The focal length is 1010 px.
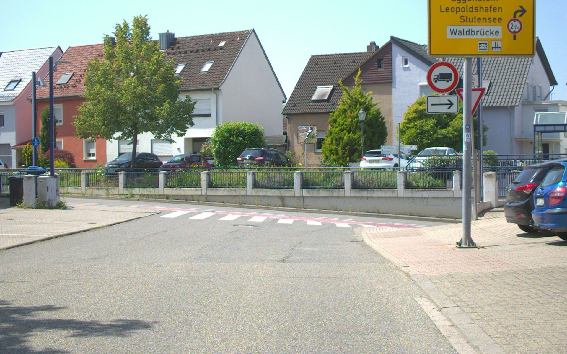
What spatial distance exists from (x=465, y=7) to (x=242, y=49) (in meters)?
61.1

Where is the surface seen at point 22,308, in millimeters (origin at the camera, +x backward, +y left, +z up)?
(-10631, 2721, -1409)

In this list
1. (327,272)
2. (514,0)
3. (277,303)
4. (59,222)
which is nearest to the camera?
(277,303)

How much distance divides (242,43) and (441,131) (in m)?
24.9

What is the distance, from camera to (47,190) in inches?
1412

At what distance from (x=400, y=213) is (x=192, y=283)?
34237 mm

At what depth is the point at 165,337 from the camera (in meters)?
8.66

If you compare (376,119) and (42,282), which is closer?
(42,282)

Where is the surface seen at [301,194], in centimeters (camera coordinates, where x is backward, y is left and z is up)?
(-4822, -96, -100)

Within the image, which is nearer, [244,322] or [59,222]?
[244,322]

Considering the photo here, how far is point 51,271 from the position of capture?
14596 millimetres

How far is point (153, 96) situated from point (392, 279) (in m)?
41.3

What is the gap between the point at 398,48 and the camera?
67.6 m

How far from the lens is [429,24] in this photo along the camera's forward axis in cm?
1863

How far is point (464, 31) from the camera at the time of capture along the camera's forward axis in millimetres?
18517

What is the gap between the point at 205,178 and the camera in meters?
51.1

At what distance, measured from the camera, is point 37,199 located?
1390 inches

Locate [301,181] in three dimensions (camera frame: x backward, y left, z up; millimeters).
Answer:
(-48673, -966, -389)

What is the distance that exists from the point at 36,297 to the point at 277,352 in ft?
14.8

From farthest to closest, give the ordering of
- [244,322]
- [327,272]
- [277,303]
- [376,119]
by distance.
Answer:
[376,119], [327,272], [277,303], [244,322]

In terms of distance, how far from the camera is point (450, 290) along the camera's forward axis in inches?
460

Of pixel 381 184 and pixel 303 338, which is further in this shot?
pixel 381 184

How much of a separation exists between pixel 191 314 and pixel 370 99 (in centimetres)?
5487
